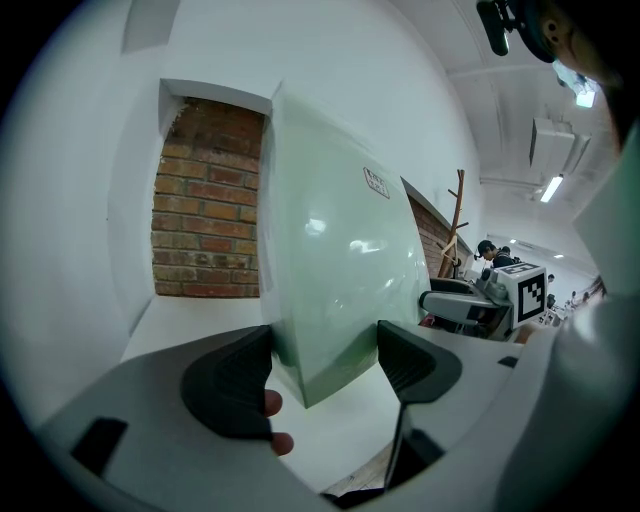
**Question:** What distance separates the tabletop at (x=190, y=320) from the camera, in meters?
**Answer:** Maybe 0.344 m.

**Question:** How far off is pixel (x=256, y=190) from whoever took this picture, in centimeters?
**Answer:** 48.2 cm.

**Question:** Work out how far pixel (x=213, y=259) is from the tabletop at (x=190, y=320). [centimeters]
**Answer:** It comes to 21.2 cm.

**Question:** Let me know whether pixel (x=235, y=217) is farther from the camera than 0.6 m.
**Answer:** No

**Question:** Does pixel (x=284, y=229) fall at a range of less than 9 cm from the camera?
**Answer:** Yes

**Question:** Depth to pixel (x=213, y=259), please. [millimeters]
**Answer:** Roughly 460 mm from the viewpoint.

